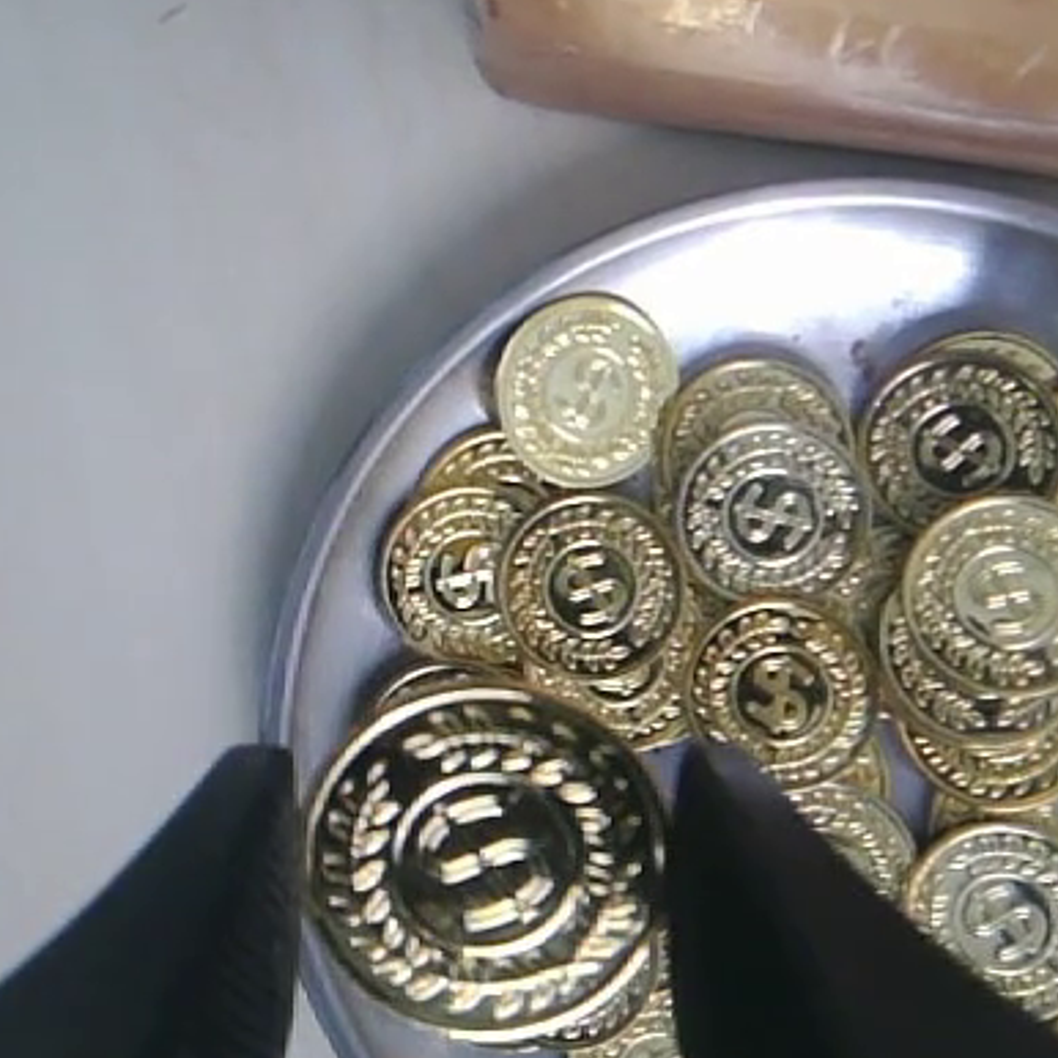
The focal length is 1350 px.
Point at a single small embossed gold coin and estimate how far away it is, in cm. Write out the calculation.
Location: (486, 878)
Opposite edges: (480, 1041), (488, 687)
Span in the image = √((488 - 480)² + (1041 - 687)²) = 354 px
Actual span ≈ 3.4 cm
Distance from the camera = focal length · actual span / span in the image = 1350 · 3.4 / 354 = 13.0 cm
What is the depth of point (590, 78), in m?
0.22
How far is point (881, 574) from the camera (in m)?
0.24
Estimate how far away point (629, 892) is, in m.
0.13
